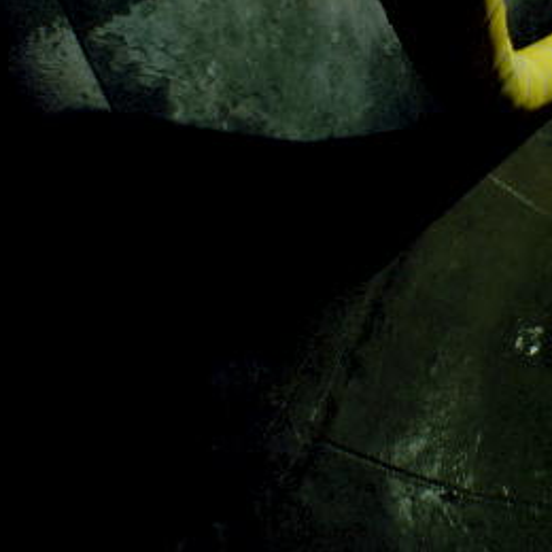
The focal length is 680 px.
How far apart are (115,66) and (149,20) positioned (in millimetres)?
218

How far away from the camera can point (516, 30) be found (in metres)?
4.30

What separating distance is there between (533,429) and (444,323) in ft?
2.20

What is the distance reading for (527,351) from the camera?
10.6 ft

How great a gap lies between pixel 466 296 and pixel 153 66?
2027 mm

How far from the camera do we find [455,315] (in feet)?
11.2

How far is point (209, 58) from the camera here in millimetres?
2413

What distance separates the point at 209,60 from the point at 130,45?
385 mm

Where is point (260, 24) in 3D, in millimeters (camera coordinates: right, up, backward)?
(-65, 1005, -2665)

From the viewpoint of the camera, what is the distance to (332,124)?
3.20 m

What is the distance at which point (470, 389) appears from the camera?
3.13 meters

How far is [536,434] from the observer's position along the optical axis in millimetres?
2922

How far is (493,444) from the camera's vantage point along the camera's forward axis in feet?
9.63

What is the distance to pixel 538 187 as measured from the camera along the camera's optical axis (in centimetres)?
394

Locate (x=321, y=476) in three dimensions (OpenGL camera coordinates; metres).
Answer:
(0.20, -0.77, -2.84)

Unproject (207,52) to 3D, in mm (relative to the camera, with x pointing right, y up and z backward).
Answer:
(-239, 793, -2401)
